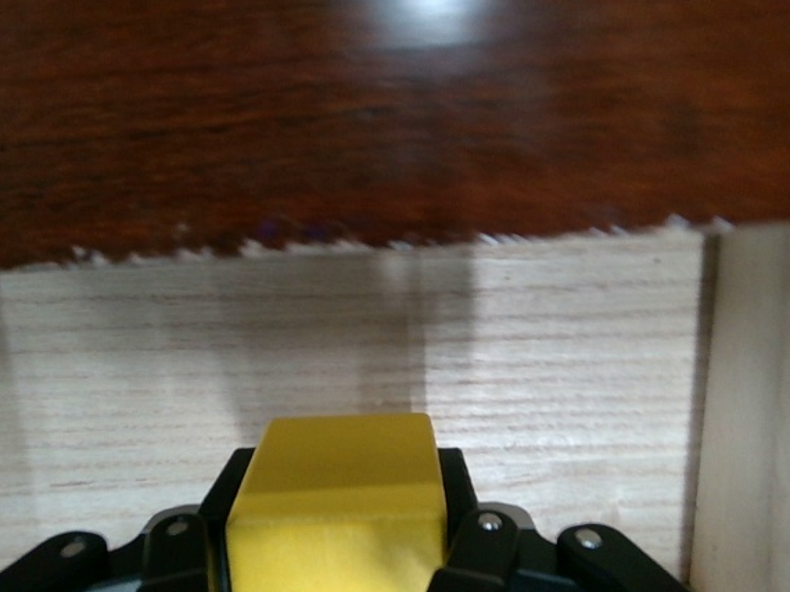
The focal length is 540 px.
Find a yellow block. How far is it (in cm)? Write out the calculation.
Position in the image: (334, 512)
Edges: (230, 510), (446, 510)
Apparent size = 446 - 230 = 216 px
Actual size: about 4.8 cm
Depth = focal length * actual size / apparent size = 540 * 4.8 / 216 = 12.0 cm
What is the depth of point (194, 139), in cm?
8.4
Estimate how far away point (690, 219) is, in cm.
8.8
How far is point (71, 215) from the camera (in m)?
0.085
